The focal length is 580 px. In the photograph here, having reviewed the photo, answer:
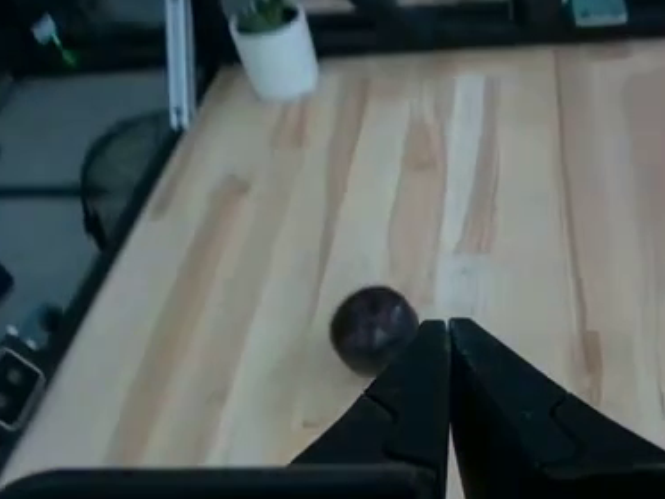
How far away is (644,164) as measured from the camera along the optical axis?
0.45m

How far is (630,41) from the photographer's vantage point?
0.56 metres

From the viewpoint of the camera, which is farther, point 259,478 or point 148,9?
point 148,9

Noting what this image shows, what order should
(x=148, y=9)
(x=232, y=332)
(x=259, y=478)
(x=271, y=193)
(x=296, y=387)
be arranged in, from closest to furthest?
(x=259, y=478), (x=296, y=387), (x=232, y=332), (x=271, y=193), (x=148, y=9)

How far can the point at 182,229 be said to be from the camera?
524 mm

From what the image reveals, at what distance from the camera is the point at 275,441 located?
1.222 feet

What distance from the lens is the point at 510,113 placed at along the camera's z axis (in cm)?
52.7

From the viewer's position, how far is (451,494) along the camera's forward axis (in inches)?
12.75

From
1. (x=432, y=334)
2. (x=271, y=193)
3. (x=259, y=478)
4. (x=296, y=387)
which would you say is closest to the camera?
(x=259, y=478)

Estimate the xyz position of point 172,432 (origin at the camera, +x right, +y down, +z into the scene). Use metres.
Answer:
(-0.104, 0.120, 0.395)

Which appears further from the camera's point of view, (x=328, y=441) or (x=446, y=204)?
(x=446, y=204)

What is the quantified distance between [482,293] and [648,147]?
0.20m

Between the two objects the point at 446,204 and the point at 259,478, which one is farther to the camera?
the point at 446,204

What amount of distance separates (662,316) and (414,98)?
12.56 inches

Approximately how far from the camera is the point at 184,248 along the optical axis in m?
0.51

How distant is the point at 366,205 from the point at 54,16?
0.50 meters

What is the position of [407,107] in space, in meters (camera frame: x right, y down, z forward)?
(0.074, -0.139, 0.566)

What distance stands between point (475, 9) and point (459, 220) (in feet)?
0.98

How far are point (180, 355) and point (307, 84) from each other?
31.9cm

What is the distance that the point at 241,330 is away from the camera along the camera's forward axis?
43.6 centimetres

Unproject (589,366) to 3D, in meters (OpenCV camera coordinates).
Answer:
(0.163, 0.074, 0.351)

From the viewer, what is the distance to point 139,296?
0.48 meters

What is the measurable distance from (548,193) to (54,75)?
622mm
